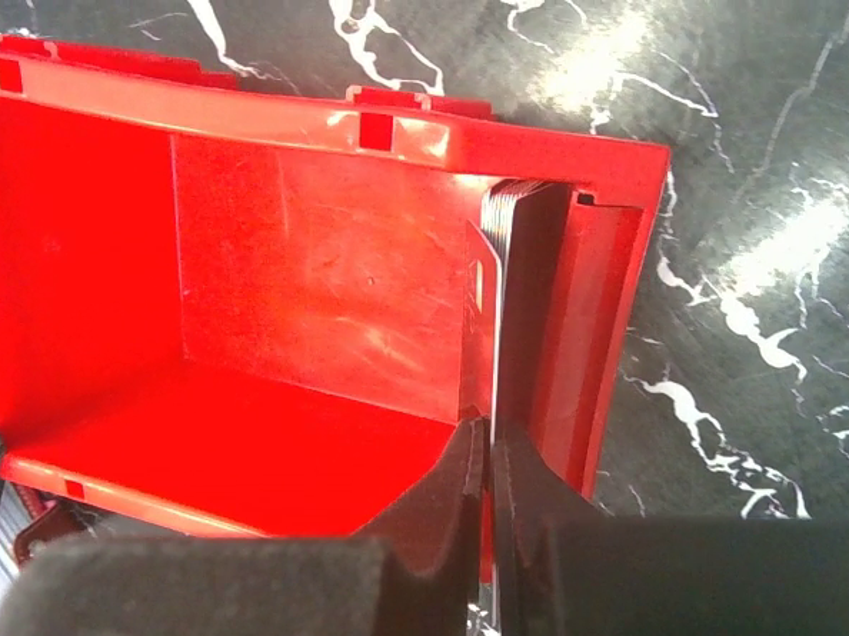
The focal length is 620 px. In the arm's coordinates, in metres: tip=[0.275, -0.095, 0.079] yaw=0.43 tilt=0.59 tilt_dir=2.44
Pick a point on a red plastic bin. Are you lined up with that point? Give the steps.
Red plastic bin: at (202, 236)
Going straight down, the gripper lands at: (528, 334)
Offset right in the image ≈ -0.117 m
Offset up in the image ≈ 0.031 m
Image right, in the arm's axes = (cos(yaw), sin(yaw)) = (cos(0.43), sin(0.43)) = (0.909, 0.417)
Image up, in the arm's axes = (-sin(yaw), cos(yaw)) = (-0.417, 0.909)
Move = offset right * image right + offset up * image up = -0.117 * (0.909, 0.417) + 0.031 * (-0.417, 0.909) = (-0.119, -0.021) m
New position = tip + move = (0.275, -0.095) + (-0.119, -0.021) = (0.156, -0.116) m
Distance to move = sqrt((-0.119)^2 + (-0.021)^2) = 0.121 m
Lined up (within 0.02 m)? 0.121 >= 0.02, so no
